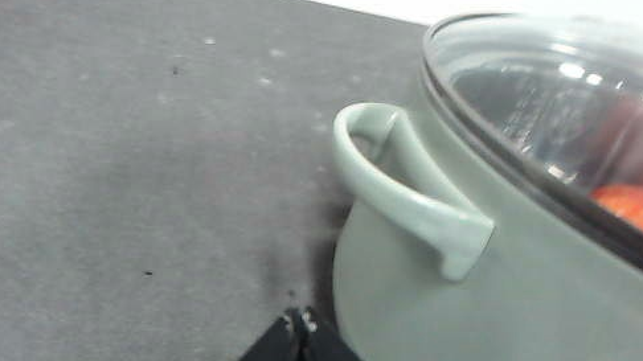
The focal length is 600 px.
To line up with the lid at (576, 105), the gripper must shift right.
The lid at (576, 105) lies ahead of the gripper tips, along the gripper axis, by 20.1 centimeters.
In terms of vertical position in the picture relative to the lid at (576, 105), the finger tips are further down.
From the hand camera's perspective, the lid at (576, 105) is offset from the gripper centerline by 1.0 centimeters up.
